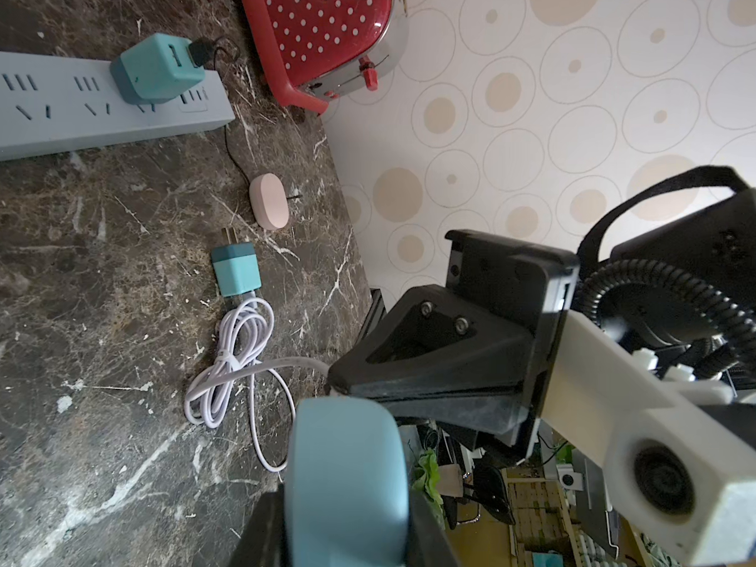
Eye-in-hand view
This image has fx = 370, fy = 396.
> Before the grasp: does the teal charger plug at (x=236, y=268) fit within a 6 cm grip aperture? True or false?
true
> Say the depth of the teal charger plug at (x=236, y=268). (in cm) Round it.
Looks like 35 cm.
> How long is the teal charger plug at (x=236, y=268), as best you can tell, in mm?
Best guess, 63 mm.
